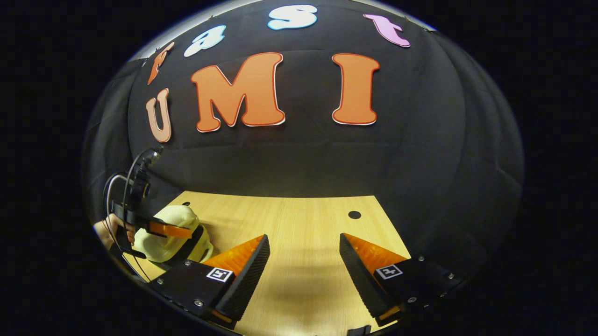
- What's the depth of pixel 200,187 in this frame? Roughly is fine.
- 73 cm.
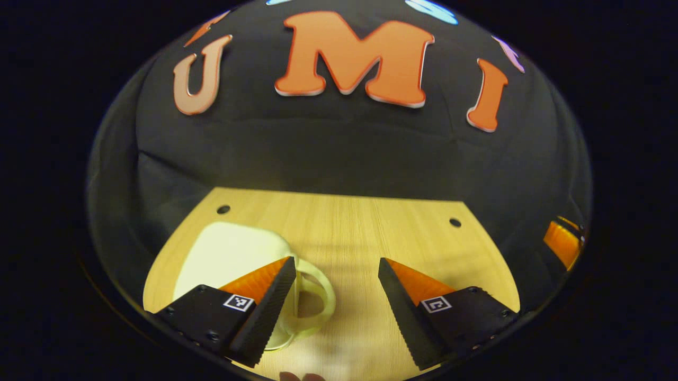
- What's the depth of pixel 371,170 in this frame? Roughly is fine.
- 43 cm.
